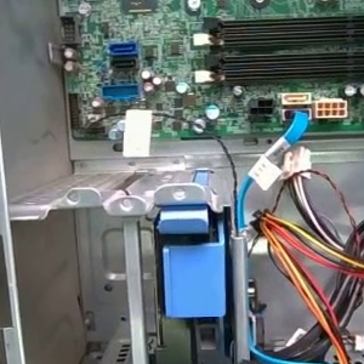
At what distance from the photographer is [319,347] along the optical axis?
251mm

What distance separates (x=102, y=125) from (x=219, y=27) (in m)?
0.091

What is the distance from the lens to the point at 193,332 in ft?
0.566

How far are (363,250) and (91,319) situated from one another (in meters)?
0.187

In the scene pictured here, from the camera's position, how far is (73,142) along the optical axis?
0.311m

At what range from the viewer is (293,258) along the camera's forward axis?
253mm

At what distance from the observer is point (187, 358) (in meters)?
0.174

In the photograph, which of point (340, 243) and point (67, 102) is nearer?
point (340, 243)

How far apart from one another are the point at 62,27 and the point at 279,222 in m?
0.171

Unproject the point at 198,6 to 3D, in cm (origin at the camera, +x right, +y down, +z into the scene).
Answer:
(1.0, -10.4, 28.6)

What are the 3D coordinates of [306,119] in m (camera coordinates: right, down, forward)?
(0.066, -0.033, 0.254)

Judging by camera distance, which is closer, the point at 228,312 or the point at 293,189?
the point at 228,312

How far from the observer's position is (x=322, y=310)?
24.8 cm

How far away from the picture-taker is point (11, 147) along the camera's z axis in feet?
0.755

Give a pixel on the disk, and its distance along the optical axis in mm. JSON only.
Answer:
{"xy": [192, 278], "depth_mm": 166}

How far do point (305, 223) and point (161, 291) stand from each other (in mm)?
165

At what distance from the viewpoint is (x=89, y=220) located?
32.5 centimetres

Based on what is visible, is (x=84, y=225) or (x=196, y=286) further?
(x=84, y=225)
